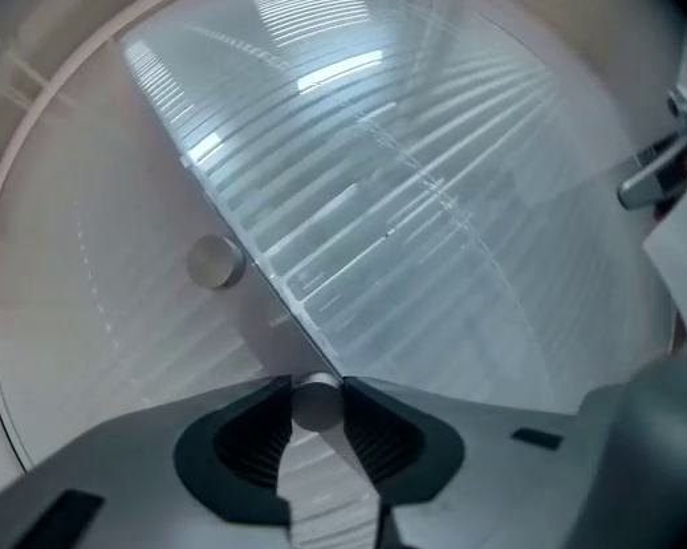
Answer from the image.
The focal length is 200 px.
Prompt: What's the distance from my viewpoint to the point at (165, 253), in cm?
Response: Around 10.4 cm.

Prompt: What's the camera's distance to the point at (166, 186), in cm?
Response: Depth: 10.3 cm.

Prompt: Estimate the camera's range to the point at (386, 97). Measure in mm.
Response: Maybe 153 mm.

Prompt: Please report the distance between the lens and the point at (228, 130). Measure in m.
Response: 0.130 m, roughly.

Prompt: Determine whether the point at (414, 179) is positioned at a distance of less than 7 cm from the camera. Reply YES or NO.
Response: NO

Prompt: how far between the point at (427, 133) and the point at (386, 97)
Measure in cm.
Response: ~5.2 cm

